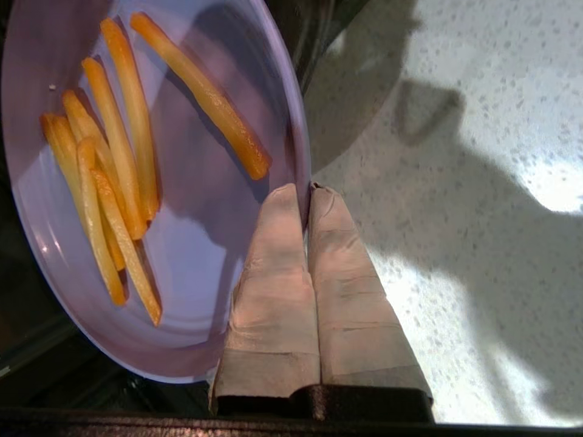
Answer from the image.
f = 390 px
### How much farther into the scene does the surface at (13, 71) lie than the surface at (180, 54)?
about 2.6 centimetres

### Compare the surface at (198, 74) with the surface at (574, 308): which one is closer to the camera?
the surface at (198, 74)

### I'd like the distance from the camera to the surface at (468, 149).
about 22.0 centimetres

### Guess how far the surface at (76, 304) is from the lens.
about 20.7 centimetres

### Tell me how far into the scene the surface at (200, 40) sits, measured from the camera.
about 16.1 centimetres

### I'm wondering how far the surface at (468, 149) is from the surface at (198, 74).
about 15.0 centimetres

